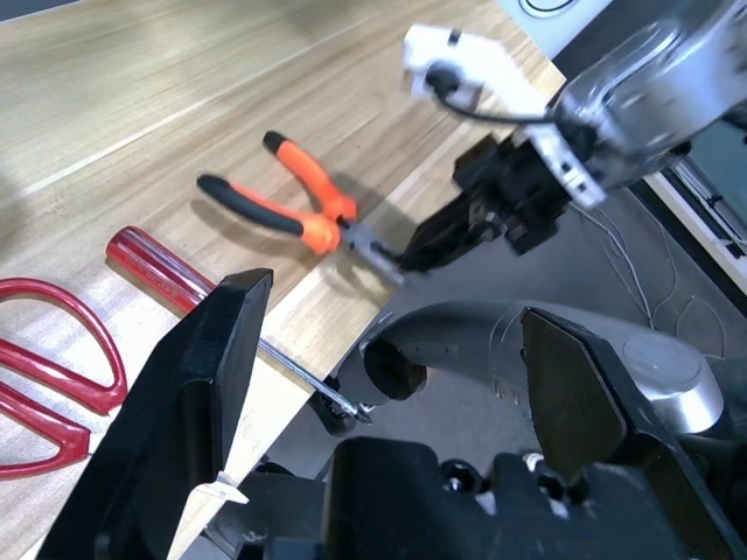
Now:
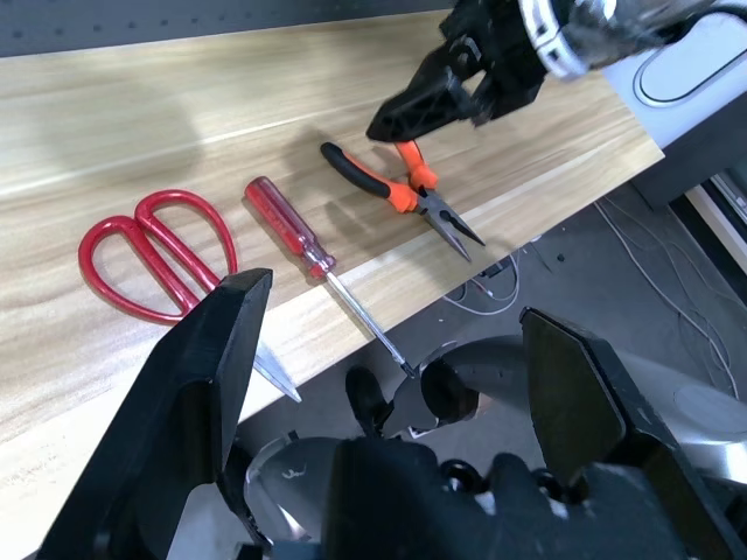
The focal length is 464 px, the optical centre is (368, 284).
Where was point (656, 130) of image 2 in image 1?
[546, 42]
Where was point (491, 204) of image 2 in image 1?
[409, 183]
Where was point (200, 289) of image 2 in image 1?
[77, 406]
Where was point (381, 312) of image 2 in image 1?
[315, 354]
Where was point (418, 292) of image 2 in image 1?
[351, 315]
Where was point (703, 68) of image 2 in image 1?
out of view
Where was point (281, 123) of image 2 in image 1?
[132, 138]
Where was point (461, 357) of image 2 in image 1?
[401, 333]
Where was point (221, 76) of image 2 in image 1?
[24, 87]
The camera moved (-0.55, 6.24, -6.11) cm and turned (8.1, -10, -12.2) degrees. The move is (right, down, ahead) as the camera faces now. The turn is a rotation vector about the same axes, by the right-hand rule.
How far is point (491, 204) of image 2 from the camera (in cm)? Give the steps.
Same point in image 1: (409, 183)
Lens distortion: small
Corrected for the turn = (409, 183) rotated by (-8.1, 10, 12.2) degrees = (505, 267)
Disparity in y = 267 - 204 = 63 px
Pixels from centre = 267 - 284 = -17 px
Depth = (focal length * move down - pixels from centre * move ahead) / disparity = (464 * 6.24 - (-17) * (-6.11)) / 63 = (2895.36 - 103.87) / 63 = 2791.49 / 63 = 44.3 cm
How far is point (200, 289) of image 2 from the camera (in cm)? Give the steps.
Same point in image 1: (77, 406)
Lens distortion: small
Corrected for the turn = (77, 406) rotated by (-8.1, 10, 12.2) degrees = (147, 410)
Disparity in y = 410 - 289 = 121 px
Pixels from centre = 410 - 284 = 126 px
Depth = (focal length * move down - pixels from centre * move ahead) / disparity = (464 * 6.24 - 126 * (-6.11)) / 121 = (2895.36 - (-769.86)) / 121 = 3665.22 / 121 = 30.3 cm
